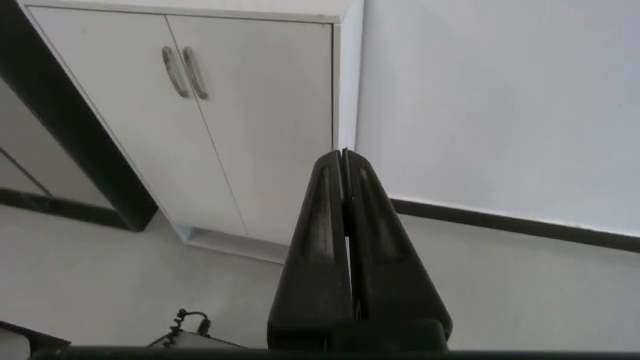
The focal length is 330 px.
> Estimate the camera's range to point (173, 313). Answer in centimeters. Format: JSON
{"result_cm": 94.5}
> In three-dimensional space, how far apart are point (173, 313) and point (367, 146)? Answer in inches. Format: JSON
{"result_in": 29.5}
